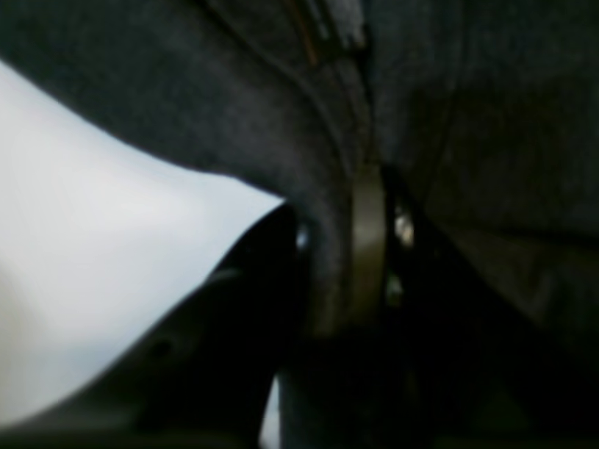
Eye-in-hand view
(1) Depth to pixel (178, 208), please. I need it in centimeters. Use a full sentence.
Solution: As far as I can tell, pixel (178, 208) is 15.9 cm from the camera.
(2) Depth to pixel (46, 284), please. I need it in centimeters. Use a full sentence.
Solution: As far as I can tell, pixel (46, 284) is 21.3 cm from the camera.
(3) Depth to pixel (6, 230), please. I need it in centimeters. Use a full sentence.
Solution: As far as I can tell, pixel (6, 230) is 19.8 cm from the camera.
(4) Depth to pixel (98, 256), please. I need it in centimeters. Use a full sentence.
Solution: As far as I can tell, pixel (98, 256) is 18.8 cm from the camera.
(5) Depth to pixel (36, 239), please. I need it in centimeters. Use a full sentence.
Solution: As far as I can tell, pixel (36, 239) is 19.5 cm from the camera.
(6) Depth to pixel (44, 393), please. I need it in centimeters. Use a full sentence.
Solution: As far as I can tell, pixel (44, 393) is 28.6 cm from the camera.
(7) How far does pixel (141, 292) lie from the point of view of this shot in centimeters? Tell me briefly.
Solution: The camera's distance to pixel (141, 292) comes out to 19.2 cm.
